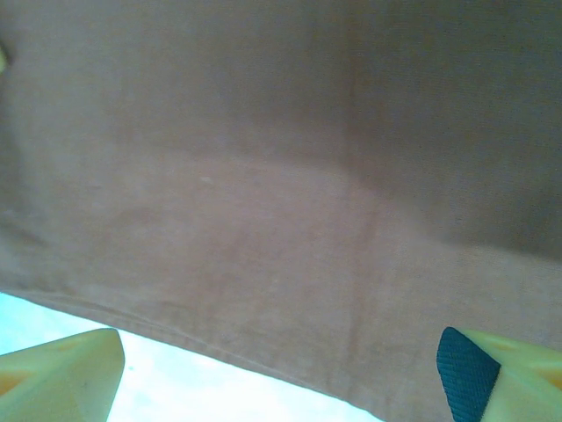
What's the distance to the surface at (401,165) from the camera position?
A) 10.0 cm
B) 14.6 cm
B) 14.6 cm
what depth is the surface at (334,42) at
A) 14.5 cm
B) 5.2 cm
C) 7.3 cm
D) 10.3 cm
A) 14.5 cm
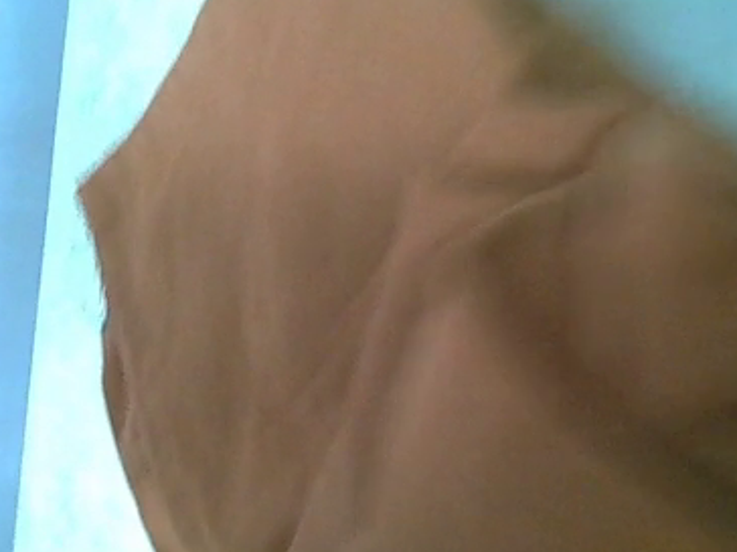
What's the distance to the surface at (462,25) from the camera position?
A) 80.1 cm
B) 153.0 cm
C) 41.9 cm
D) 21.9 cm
D) 21.9 cm
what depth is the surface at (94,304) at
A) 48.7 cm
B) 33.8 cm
A) 48.7 cm
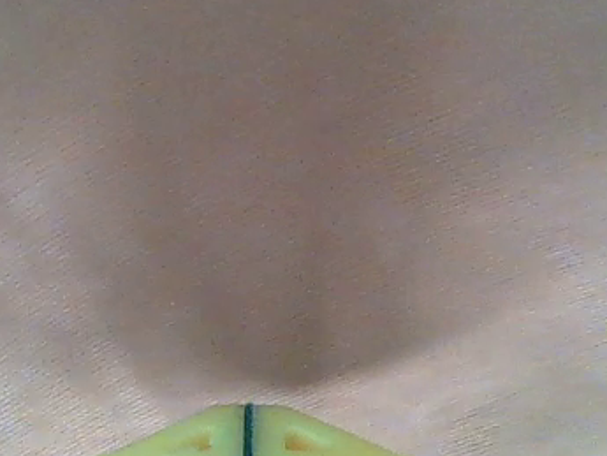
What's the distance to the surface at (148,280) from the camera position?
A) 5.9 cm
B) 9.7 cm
B) 9.7 cm
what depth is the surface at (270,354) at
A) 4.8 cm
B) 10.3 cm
B) 10.3 cm
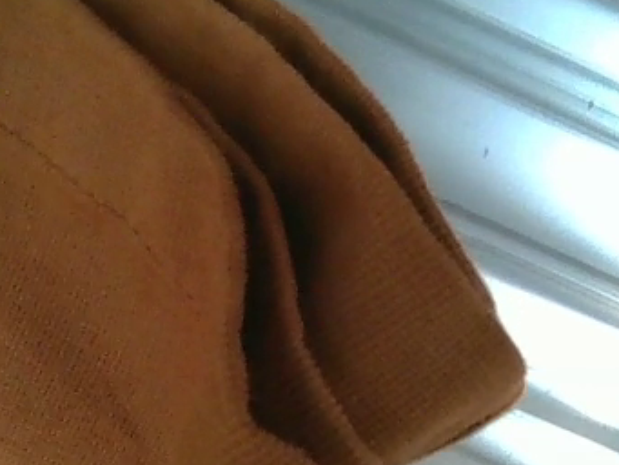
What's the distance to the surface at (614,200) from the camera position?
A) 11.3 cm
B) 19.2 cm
A) 11.3 cm
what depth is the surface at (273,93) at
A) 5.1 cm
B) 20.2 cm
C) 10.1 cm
C) 10.1 cm
